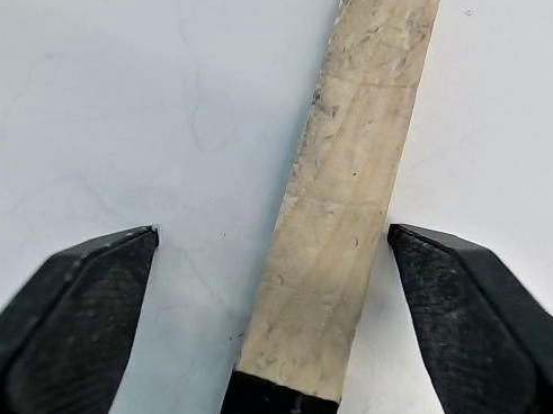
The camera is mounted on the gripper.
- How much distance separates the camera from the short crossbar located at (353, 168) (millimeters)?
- Roughly 96 mm
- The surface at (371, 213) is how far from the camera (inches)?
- Roughly 3.6 in
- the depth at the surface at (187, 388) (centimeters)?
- Roughly 9.5 cm
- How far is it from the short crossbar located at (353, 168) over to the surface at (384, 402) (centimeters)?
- Roughly 6.6 cm
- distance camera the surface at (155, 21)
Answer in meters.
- Roughly 0.115 m
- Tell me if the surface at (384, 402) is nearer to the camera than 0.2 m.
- Yes
